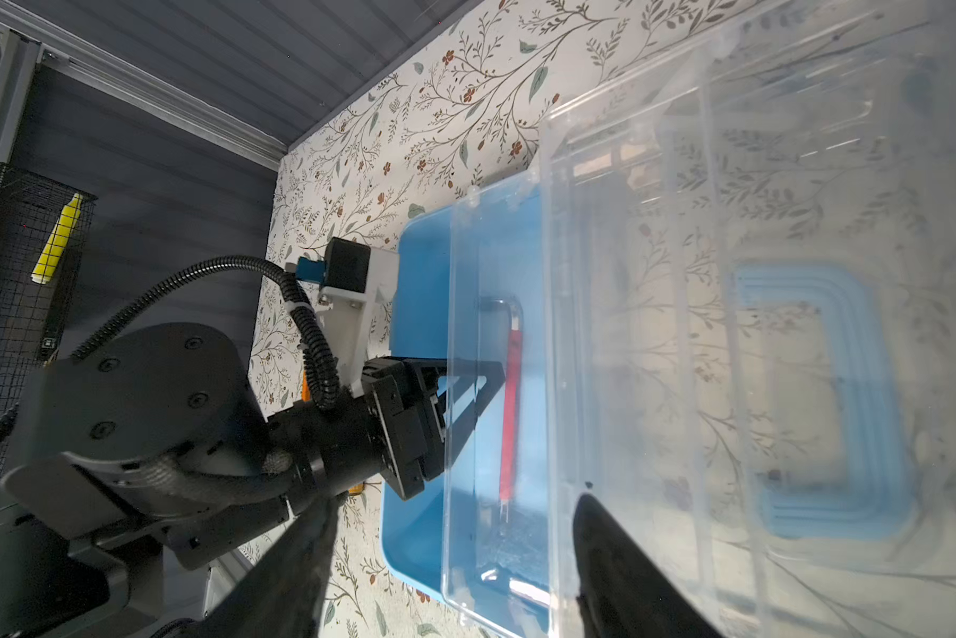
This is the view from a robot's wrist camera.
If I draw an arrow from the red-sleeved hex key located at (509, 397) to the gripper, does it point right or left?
Left
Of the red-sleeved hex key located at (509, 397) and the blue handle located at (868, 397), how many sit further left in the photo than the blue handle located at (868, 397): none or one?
One
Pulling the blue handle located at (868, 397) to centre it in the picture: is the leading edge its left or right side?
Left
